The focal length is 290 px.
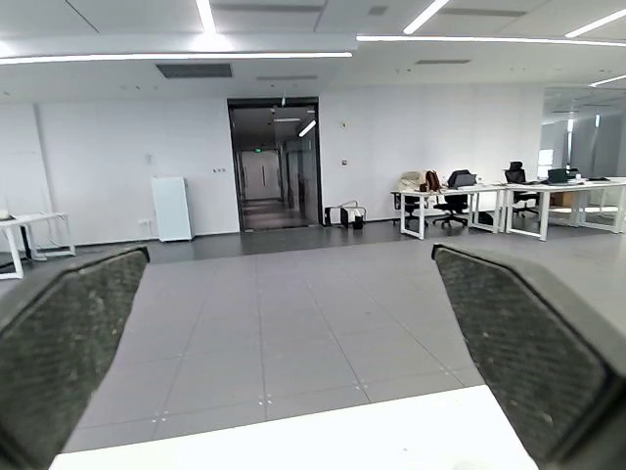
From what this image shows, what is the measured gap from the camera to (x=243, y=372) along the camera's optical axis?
1.565 m

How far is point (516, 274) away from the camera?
0.206 feet

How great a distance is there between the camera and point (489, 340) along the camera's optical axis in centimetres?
7.2

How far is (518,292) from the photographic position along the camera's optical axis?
62 millimetres

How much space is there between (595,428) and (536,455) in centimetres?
1.7

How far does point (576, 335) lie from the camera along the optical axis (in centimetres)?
5.0

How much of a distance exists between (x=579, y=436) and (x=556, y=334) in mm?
17

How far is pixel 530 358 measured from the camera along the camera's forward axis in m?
0.060

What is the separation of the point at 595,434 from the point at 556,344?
0.048 ft

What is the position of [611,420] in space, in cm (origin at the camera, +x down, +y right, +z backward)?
(2.7, 4.7, -4.5)

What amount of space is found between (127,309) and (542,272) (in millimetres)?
106

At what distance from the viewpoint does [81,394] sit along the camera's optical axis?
0.067 meters

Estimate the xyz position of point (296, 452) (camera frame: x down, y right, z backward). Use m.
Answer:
(0.235, -0.019, -0.343)

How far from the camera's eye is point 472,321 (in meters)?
0.078

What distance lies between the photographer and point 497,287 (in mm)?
68

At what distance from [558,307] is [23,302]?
99 millimetres

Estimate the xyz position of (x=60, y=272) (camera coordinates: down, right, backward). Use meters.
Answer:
(0.005, -0.054, -0.063)

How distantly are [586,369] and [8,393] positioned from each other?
97mm
